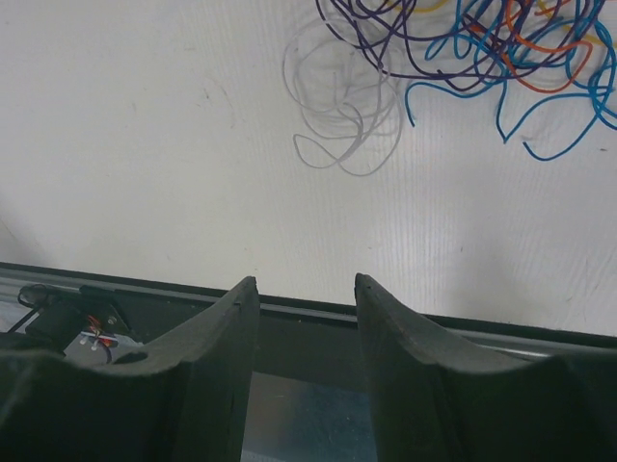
Query: Point to the table.
Result: x=145, y=144
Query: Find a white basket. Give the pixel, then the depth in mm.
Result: This image doesn't seem to have a white basket in it.
